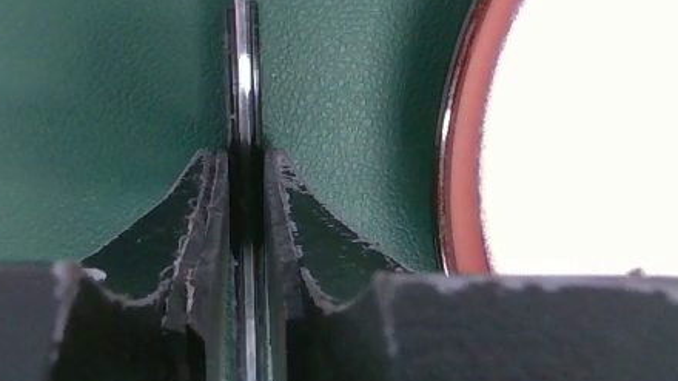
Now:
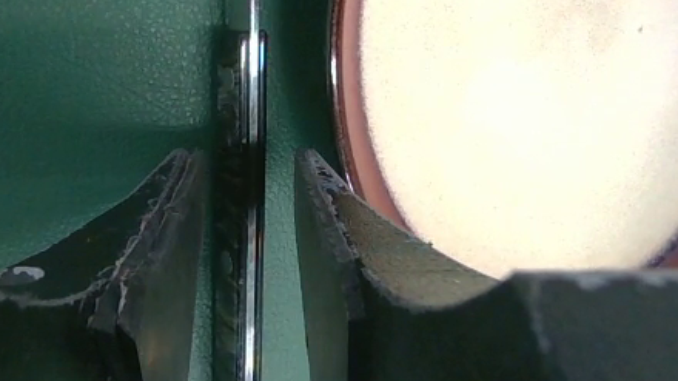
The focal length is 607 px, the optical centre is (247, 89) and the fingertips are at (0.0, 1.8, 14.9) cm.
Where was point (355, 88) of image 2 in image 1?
[468, 166]
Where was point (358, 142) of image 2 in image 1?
[461, 221]
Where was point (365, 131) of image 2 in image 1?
[476, 213]
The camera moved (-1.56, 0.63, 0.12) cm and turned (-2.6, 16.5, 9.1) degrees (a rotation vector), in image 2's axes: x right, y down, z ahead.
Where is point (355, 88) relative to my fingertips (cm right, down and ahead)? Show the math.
Match in image 1: (468, 166)
Lens distortion: small
Corrected for the turn = (468, 166) rotated by (2.6, -16.5, -9.1) degrees = (291, 114)
Shift in x = 291 − 355 = -64 px
Pixels from centre = 291 − 247 = 44 px
Depth = (focal length × move right − pixels from centre × move ahead) / shift = (607 × (-1.56) − 44 × 0.12) / (-64) = (-946.92 − 5.28) / (-64) = -952.2 / (-64) = 14.9 cm
Right of the camera = (x − centre x) × depth / focal length = (355 − 247) × 14.9 / 607 = 2.7 cm
Down from the camera = (y − centre y) × depth / focal length = (88 − 89) × 14.9 / 607 = 0.0 cm
From the fingertips = (right, down, depth) − fingertips = (2.7, 0.0, 14.9) − (0.0, 1.8, 14.9) = (2.7, -1.8, 0.0) cm
Is that point where the fingertips would close? maybe
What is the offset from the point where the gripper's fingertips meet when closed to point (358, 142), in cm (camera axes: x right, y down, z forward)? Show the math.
Match in image 1: (461, 221)
Lens distortion: small
Corrected for the turn = (461, 221) rotated by (2.6, -16.5, -9.1) degrees = (292, 166)
Shift in x = 292 − 358 = -66 px
Pixels from centre = 292 − 247 = 45 px
Depth = (focal length × move right − pixels from centre × move ahead) / shift = (607 × (-1.56) − 45 × 0.12) / (-66) = (-946.92 − 5.4) / (-66) = -952.32 / (-66) = 14.4 cm
Right of the camera = (x − centre x) × depth / focal length = (358 − 247) × 14.4 / 607 = 2.6 cm
Down from the camera = (y − centre y) × depth / focal length = (142 − 89) × 14.4 / 607 = 1.3 cm
From the fingertips = (right, down, depth) − fingertips = (2.6, 1.3, 14.4) − (0.0, 1.8, 14.9) = (2.6, -0.5, -0.5) cm
Is that point where the fingertips would close? maybe
